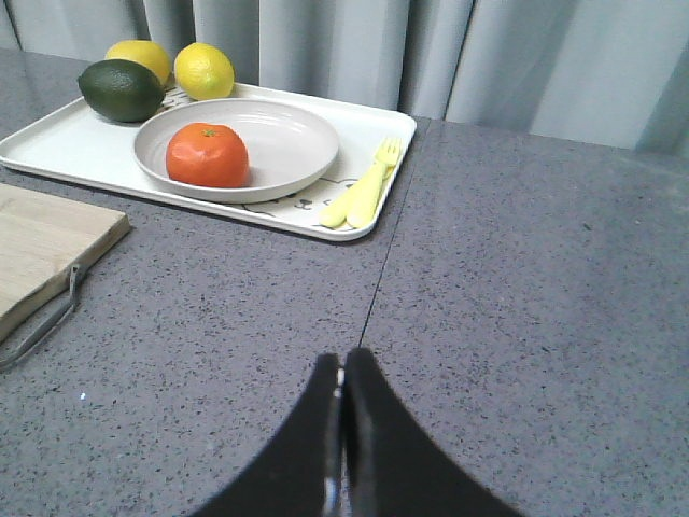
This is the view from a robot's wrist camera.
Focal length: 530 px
Q: Between the spot at pixel (686,389) and the yellow fork near (365,187), what's closest to the camera?
A: The spot at pixel (686,389).
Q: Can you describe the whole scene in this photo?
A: A white rectangular tray sits on a speckled grey surface, holding a round plate, several fruit-like objects and some yellow utensils. To the left is part of a light wooden board with a dark, slender object by its edge. A dark gripper reaches in from the bottom of the photo.
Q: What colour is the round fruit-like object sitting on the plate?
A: It is orange-red.
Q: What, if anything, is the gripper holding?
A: The gripper isn't holding anything.
